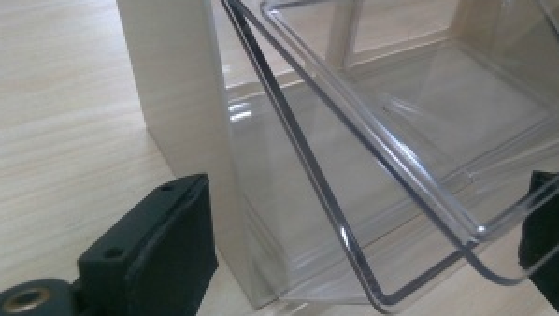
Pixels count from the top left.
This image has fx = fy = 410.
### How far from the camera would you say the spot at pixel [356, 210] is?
The camera is separated from the spot at pixel [356, 210] by 20.1 cm.

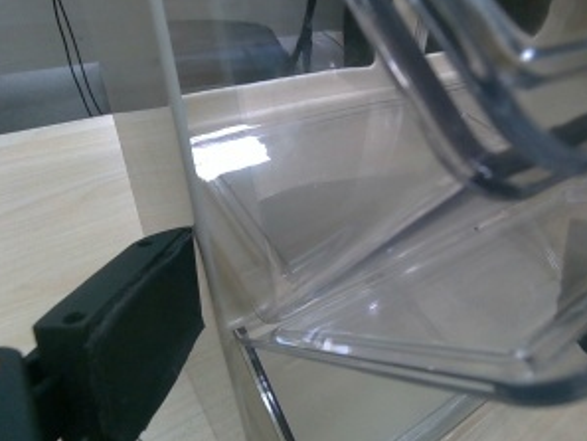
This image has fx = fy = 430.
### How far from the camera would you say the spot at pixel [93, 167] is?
The camera is separated from the spot at pixel [93, 167] by 35.5 cm.

